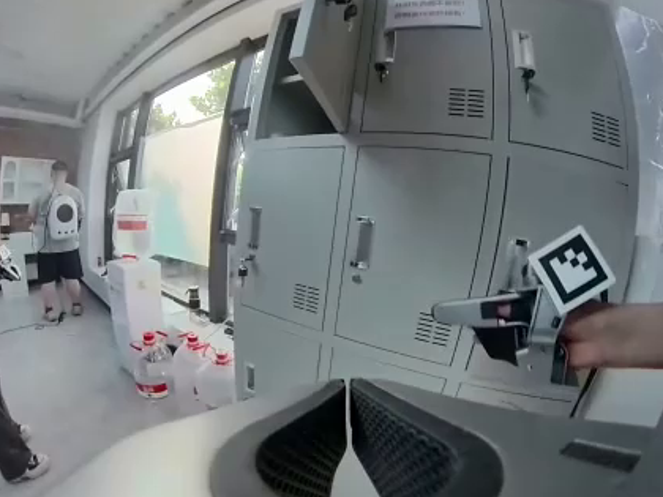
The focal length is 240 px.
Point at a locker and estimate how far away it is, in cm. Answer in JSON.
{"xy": [417, 216], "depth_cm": 44.0}
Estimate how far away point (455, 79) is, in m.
0.373
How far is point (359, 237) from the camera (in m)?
0.489
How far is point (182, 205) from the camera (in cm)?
185.2
